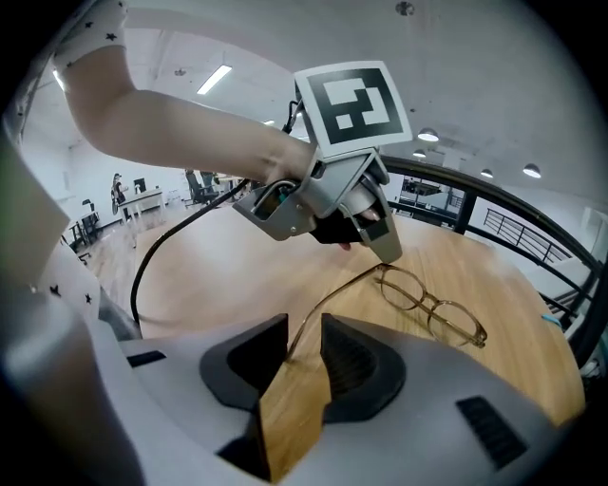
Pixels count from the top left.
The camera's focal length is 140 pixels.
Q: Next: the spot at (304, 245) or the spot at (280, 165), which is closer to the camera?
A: the spot at (280, 165)
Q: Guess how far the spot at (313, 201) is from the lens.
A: 11.2 centimetres
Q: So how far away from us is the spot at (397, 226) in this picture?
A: 43.5 centimetres
